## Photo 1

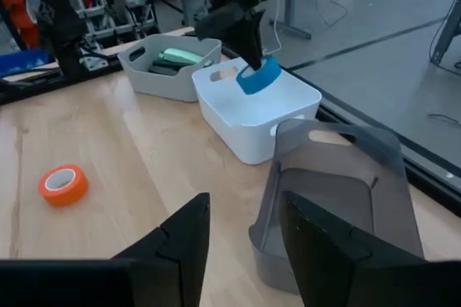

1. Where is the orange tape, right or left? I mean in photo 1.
Left.
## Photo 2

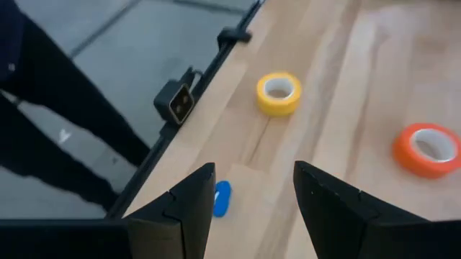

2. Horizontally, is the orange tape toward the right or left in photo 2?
Right.
